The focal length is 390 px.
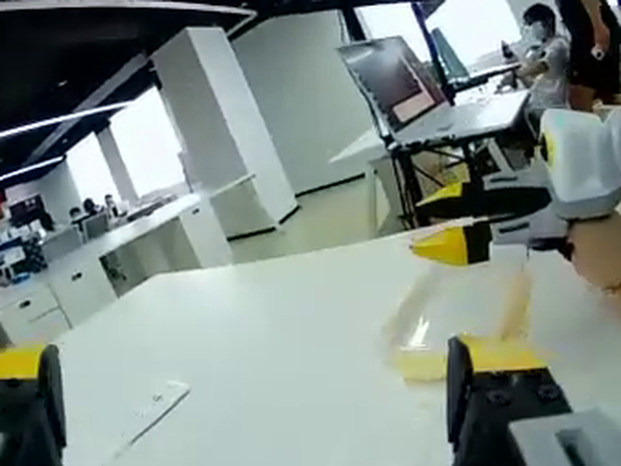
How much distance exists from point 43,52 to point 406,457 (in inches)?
162.07

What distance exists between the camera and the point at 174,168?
5226 mm

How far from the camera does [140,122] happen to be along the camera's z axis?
204.96 inches

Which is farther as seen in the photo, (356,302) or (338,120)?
(338,120)

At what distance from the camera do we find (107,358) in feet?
2.179

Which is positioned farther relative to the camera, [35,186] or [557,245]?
[35,186]

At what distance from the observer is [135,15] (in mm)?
3220

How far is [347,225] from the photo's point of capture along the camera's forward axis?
3.562 metres

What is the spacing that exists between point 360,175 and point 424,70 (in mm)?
4048

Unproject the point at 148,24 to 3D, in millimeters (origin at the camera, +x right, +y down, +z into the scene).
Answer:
(-1770, -2286, 3592)

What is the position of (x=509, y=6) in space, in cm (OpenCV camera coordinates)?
(251.3, -251.1, 362.9)

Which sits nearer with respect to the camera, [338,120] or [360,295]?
[360,295]

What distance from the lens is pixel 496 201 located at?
1.057 ft

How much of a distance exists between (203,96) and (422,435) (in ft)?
14.715

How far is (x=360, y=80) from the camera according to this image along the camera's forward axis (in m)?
0.777

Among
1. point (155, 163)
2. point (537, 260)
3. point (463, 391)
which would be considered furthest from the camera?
point (155, 163)

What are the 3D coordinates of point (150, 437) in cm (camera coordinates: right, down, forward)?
(-18.0, 25.9, 40.0)

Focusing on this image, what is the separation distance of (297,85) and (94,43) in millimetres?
2583

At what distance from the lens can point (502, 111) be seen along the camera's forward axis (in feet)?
2.395

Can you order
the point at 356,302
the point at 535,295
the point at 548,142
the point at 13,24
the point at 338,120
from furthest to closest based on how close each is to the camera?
the point at 338,120
the point at 13,24
the point at 356,302
the point at 535,295
the point at 548,142

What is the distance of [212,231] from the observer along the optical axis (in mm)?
3221

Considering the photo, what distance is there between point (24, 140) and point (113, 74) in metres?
1.709

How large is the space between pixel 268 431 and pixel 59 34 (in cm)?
382.2
